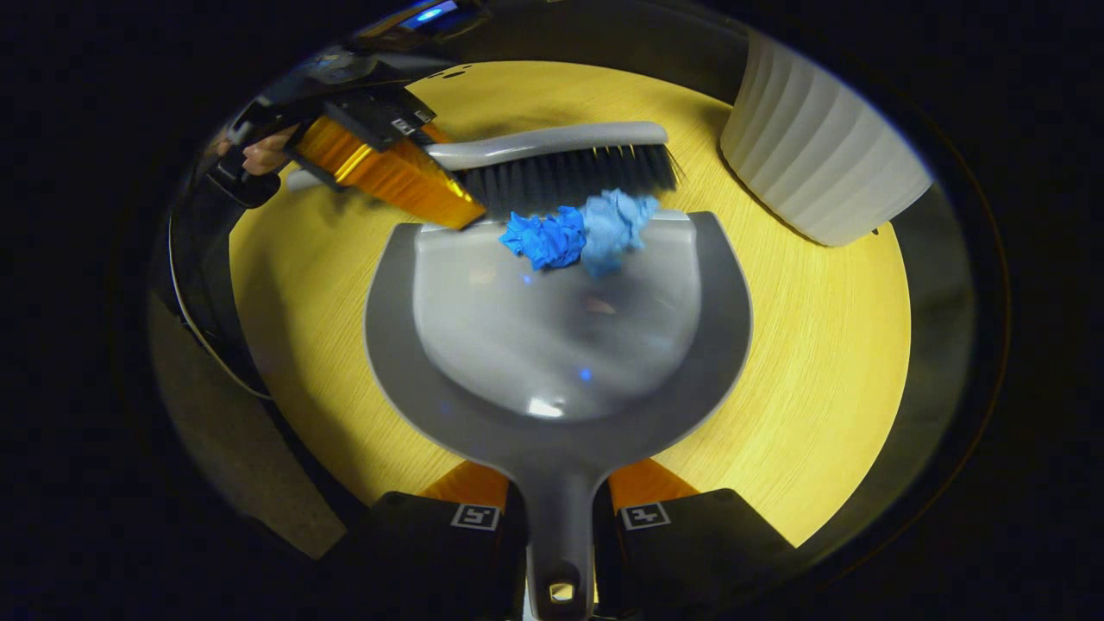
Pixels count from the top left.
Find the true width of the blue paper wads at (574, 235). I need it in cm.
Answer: 5.4
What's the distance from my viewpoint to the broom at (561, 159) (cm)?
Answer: 15.0
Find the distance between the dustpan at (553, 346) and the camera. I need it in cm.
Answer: 16.7
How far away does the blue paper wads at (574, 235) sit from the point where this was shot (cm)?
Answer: 16.6
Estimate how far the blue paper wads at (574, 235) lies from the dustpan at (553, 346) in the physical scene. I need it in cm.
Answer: 7.9
